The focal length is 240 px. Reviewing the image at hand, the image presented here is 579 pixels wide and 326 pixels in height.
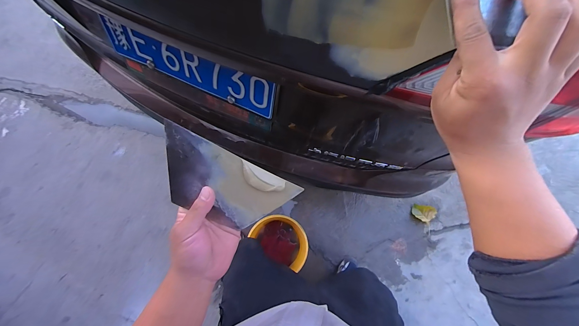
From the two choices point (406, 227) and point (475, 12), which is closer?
point (475, 12)

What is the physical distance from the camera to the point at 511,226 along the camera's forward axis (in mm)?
234

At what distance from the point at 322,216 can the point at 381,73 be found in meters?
1.058

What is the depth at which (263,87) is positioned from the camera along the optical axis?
526mm

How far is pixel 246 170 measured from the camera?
299 mm

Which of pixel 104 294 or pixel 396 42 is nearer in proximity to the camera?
pixel 396 42

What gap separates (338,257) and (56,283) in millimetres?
1396

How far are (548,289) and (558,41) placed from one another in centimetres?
20.1

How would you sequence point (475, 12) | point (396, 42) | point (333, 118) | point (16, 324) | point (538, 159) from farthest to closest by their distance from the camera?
point (538, 159) > point (16, 324) > point (333, 118) > point (396, 42) > point (475, 12)

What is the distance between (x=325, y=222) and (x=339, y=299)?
757 millimetres

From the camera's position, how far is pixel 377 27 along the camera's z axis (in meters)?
0.288

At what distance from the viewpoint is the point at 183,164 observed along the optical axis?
0.306 metres

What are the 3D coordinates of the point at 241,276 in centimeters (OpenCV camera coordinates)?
(-12.3, 29.3, 62.8)

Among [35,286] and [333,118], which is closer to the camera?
[333,118]

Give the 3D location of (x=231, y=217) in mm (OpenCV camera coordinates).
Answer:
(-81, 75, 339)

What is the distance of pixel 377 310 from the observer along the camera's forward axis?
0.556 metres

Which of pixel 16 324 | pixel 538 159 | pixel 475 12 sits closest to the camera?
pixel 475 12

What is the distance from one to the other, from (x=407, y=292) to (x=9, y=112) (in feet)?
8.257

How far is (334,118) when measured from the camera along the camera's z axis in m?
0.540

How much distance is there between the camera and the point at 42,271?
1.203 m

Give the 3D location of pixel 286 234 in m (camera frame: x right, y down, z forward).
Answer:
(-0.014, 0.359, 1.233)

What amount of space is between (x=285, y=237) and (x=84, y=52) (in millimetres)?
1123

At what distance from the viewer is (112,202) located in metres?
1.347
